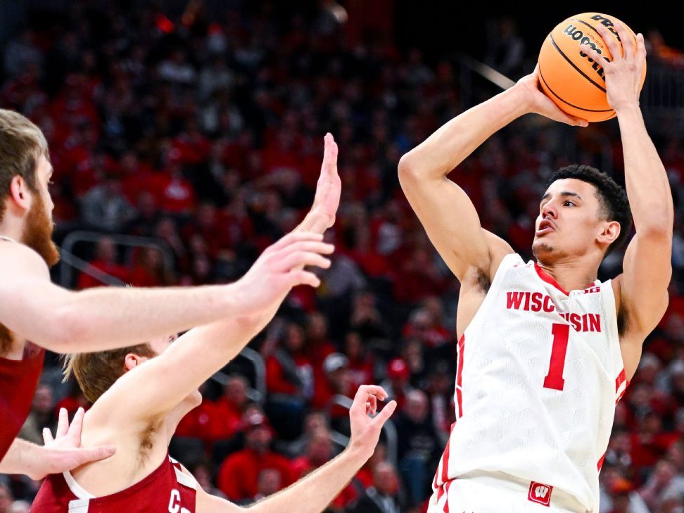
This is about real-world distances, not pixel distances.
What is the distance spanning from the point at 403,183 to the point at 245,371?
26.1ft

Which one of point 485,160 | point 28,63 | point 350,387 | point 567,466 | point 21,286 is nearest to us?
point 21,286

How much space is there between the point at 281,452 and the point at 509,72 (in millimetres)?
12154

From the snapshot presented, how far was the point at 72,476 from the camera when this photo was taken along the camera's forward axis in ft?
12.9

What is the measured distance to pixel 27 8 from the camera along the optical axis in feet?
60.9

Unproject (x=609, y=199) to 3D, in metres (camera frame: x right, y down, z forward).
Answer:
(1.11, -0.24, 4.80)

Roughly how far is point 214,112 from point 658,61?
901 cm

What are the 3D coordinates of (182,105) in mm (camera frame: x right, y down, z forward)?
(-2359, -2239, 17094)

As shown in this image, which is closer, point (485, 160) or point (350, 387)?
point (350, 387)

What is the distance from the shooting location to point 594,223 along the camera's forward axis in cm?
472

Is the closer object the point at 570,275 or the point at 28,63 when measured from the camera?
the point at 570,275

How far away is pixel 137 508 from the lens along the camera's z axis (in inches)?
153

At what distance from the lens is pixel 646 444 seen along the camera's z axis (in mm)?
13198

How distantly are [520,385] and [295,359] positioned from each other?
854 cm

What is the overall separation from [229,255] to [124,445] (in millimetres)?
9843

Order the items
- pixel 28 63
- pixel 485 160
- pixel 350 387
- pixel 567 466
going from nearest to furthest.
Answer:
pixel 567 466 < pixel 350 387 < pixel 28 63 < pixel 485 160

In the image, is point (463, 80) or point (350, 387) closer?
point (350, 387)

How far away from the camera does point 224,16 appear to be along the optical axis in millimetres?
20832

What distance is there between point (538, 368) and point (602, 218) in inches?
31.8

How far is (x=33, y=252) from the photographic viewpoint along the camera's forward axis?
3.19 m

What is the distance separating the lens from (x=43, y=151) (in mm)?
3420

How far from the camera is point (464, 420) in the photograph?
4.26 metres

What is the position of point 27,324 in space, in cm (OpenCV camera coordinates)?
(-81, 18, 298)
